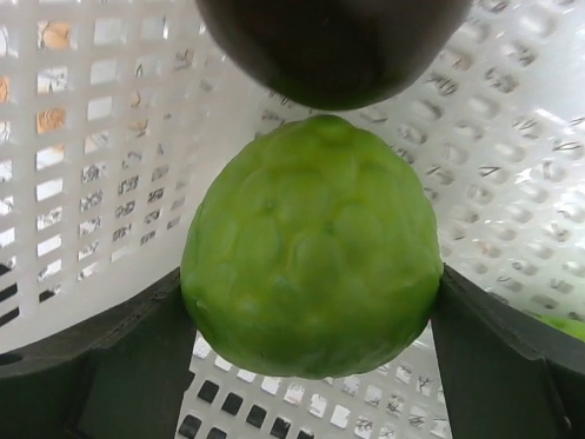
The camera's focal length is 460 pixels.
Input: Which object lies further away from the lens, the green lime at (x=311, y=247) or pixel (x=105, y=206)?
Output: pixel (x=105, y=206)
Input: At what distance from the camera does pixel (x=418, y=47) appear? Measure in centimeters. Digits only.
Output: 9.6
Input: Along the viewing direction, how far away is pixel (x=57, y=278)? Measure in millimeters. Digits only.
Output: 148
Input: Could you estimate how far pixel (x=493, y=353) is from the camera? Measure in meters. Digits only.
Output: 0.089
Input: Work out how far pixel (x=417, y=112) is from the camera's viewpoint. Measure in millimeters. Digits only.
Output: 156
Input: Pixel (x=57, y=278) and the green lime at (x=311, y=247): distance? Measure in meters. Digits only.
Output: 0.090
